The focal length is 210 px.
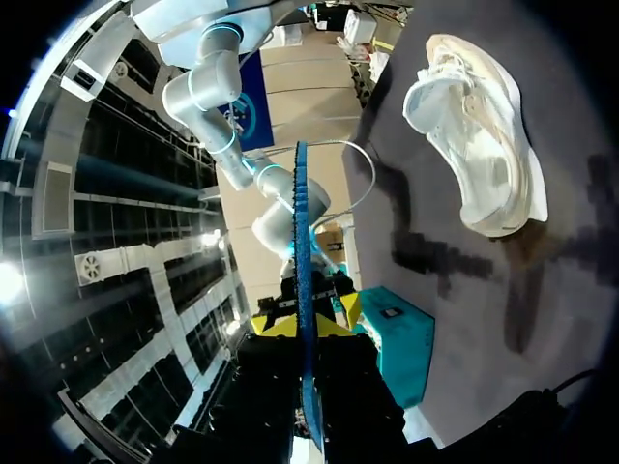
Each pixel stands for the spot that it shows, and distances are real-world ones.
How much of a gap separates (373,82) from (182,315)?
7184mm

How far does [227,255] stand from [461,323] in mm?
7976

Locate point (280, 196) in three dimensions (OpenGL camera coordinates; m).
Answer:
(-0.062, 0.090, -0.451)

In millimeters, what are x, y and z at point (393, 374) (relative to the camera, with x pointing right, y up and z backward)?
(201, -325, -371)

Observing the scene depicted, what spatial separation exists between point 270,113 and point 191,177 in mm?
5744

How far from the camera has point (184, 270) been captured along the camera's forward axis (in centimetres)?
573.1

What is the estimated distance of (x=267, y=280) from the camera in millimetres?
2488

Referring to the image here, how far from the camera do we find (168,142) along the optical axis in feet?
16.840

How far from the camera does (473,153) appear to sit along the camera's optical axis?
0.561 feet

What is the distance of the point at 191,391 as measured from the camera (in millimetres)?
4438

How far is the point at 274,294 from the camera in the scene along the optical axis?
8.299ft

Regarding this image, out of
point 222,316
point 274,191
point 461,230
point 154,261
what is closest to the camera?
point 461,230

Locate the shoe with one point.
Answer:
(479,135)

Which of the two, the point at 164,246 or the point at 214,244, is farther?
the point at 214,244

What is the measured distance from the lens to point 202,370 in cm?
529.5

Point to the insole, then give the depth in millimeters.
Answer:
(305, 280), 97 millimeters

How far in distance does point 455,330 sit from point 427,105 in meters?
0.391

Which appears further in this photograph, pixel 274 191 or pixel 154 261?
pixel 154 261

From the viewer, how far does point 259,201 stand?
2.212 m
